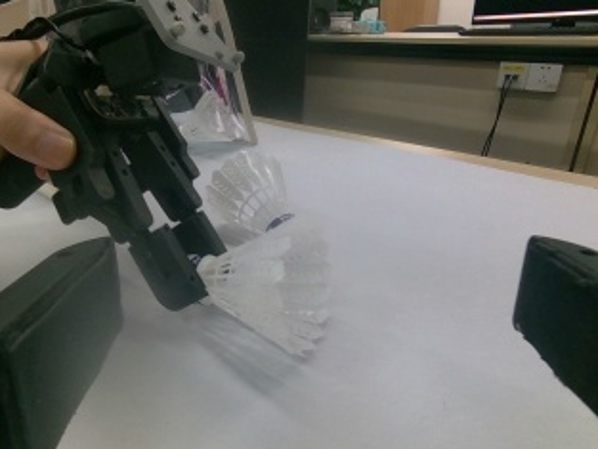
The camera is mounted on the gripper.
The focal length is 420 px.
Q: how far away is the spot at pixel [470, 195] from the camera in this shot
A: Depth: 36.6cm.
Q: How much further from the camera does the spot at pixel [421, 149] appear to be than the spot at pixel [428, 314]?
A: The spot at pixel [421, 149] is farther by 26.2cm.
Q: The spot at pixel [469, 228] and the spot at pixel [107, 201]: which one is nearer to the camera?
A: The spot at pixel [107, 201] is nearer.
Q: If you measured straight from the spot at pixel [107, 201] to the spot at pixel [469, 228] with a ruler, what would you get?
A: approx 25.0cm
Q: Need depth of the spot at pixel [232, 350] from the camera.
A: Its depth is about 20.2cm.
